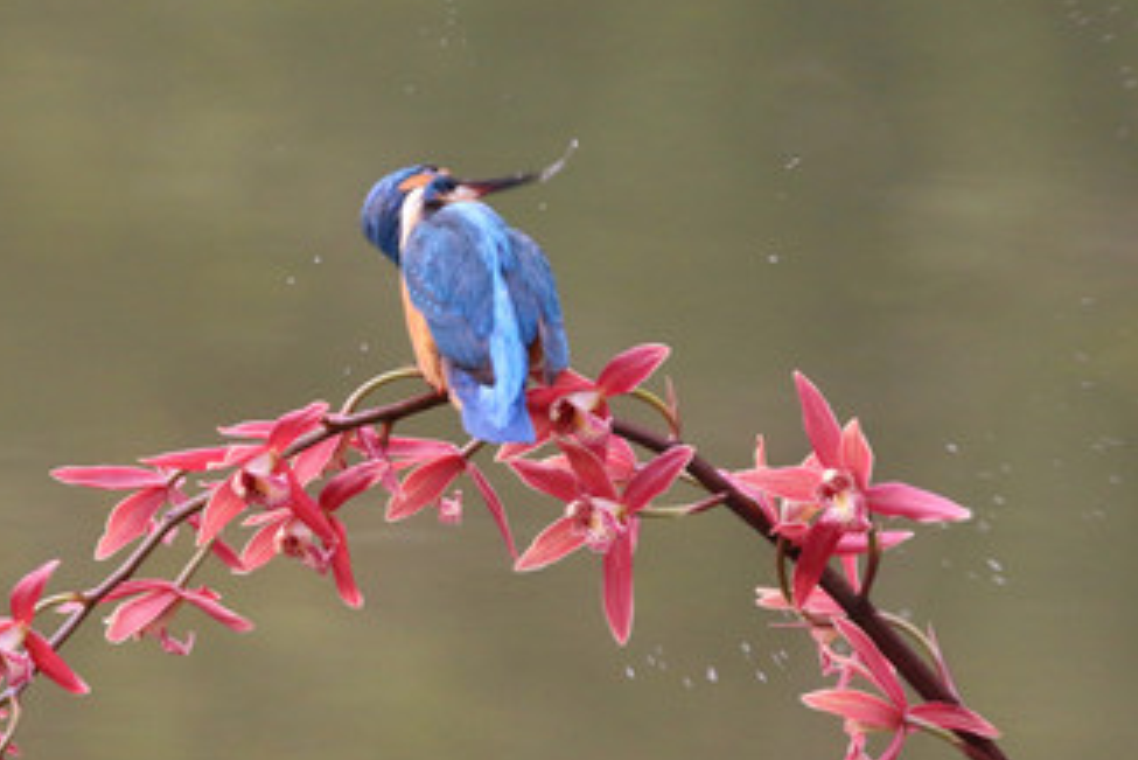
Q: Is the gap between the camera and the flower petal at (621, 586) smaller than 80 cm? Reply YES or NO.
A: NO
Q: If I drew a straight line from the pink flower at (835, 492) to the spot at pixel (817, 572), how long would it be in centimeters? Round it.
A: 3 cm
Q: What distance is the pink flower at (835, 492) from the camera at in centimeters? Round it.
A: 102 cm
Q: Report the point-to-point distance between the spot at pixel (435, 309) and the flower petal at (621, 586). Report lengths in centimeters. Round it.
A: 13 cm
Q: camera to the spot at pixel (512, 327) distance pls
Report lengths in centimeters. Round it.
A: 102 cm
